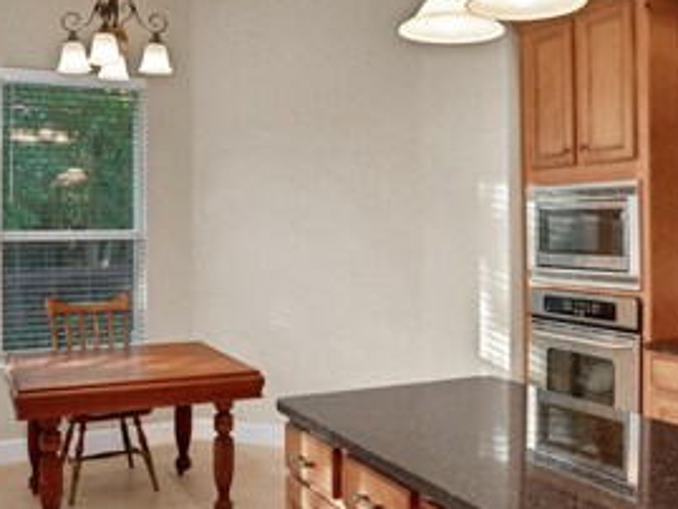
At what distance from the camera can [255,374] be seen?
3996 mm

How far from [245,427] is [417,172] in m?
2.01

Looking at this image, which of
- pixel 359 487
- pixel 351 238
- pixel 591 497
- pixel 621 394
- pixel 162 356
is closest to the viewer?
pixel 591 497

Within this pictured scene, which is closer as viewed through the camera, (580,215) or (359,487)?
(359,487)

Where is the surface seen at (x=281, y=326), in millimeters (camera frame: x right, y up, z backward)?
(-365, -456, -5380)

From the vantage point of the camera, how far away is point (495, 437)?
6.52 ft

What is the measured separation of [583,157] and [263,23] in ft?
7.93

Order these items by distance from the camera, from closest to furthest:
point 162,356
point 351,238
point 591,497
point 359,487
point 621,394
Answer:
point 591,497 → point 359,487 → point 621,394 → point 162,356 → point 351,238

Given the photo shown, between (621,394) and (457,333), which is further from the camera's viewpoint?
(457,333)

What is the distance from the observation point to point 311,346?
5.31 metres

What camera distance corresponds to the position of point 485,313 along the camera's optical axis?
14.9ft

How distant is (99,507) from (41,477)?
65 cm

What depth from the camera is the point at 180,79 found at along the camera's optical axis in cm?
547

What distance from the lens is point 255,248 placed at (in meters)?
5.43

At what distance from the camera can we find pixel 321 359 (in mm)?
5283

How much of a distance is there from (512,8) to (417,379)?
10.8 feet

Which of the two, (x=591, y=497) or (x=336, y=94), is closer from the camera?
(x=591, y=497)

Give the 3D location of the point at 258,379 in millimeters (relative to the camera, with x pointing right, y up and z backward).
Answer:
(-377, -587, -3989)

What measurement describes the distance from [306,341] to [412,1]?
2.20 meters

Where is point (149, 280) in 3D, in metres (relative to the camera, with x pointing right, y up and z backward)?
(-1.21, -0.17, -5.43)

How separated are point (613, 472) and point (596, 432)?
33 centimetres

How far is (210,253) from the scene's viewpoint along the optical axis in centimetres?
551

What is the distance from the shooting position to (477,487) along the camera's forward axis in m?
1.62
